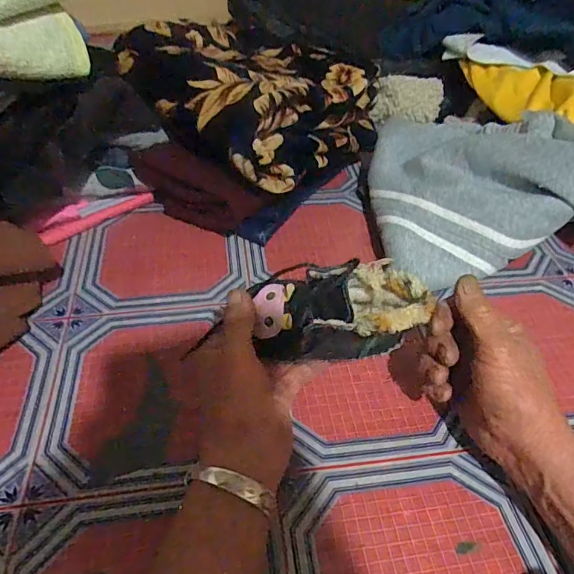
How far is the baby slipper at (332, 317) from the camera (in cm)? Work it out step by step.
Edges: (256, 320), (435, 300)
True size across the line of sight ≈ 12.2 cm
Size in the image = √((435 - 256)² + (320 - 300)²) = 180 px
Focal length ≈ 470 px
Depth = focal length × true size / size in the image = 470 × 12.2 / 180 = 31.9 cm
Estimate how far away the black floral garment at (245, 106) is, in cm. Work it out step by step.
Edges: (117, 60), (377, 136)
True size across the line of sight ≈ 30.4 cm
Size in the image = √((377 - 117)² + (136 - 60)²) = 271 px
Depth = focal length × true size / size in the image = 470 × 30.4 / 271 = 52.7 cm
